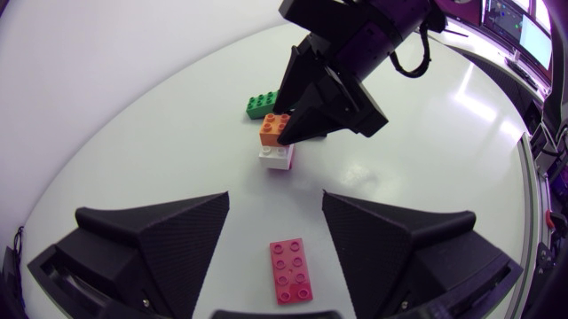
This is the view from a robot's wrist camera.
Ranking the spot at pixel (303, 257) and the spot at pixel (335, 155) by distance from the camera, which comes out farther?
the spot at pixel (335, 155)
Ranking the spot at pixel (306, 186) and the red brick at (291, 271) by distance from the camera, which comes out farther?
the spot at pixel (306, 186)
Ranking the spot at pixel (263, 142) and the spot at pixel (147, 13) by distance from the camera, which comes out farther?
the spot at pixel (147, 13)
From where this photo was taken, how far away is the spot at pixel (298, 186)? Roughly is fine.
228 mm
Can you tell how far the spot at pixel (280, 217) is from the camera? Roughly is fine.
205 mm
